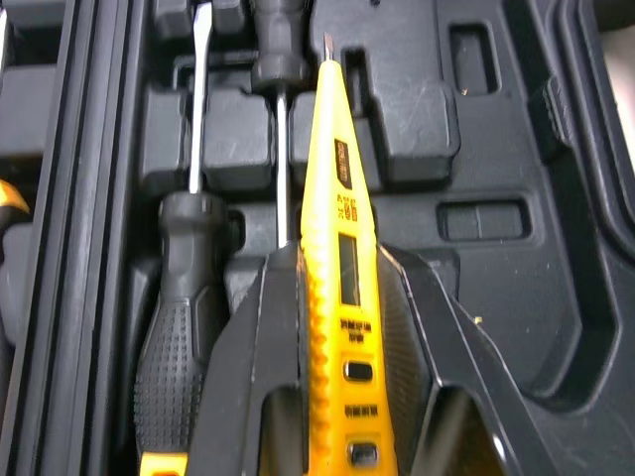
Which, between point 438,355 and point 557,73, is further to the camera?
point 557,73

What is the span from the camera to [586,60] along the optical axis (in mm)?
119

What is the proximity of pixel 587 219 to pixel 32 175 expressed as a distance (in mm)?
171

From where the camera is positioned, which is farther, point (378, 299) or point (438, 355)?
point (378, 299)

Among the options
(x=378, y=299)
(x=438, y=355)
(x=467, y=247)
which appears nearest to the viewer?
(x=438, y=355)

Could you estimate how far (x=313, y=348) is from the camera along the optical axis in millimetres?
79

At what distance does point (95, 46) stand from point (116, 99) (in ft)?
0.076

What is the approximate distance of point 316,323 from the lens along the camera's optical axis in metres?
0.081

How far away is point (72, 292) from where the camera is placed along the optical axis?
109 mm

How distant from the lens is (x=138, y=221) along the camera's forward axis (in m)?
0.119

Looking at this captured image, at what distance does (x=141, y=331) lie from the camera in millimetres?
111

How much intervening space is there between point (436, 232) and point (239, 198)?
64 millimetres

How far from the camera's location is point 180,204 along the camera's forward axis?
0.113 meters

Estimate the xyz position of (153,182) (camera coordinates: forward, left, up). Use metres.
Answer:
(0.124, 0.052, 0.017)

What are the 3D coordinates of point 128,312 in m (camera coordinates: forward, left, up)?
(0.112, 0.054, -0.022)

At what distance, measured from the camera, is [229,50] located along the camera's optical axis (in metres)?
0.142

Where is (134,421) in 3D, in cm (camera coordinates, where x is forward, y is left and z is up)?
(10.4, 4.9, -5.0)

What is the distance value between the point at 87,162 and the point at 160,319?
0.054 m

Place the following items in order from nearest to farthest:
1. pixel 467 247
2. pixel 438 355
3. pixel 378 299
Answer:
pixel 438 355 < pixel 378 299 < pixel 467 247

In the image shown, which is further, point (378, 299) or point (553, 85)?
point (553, 85)

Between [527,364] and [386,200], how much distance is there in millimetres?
62

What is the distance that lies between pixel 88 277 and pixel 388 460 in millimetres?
91

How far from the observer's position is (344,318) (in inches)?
3.26
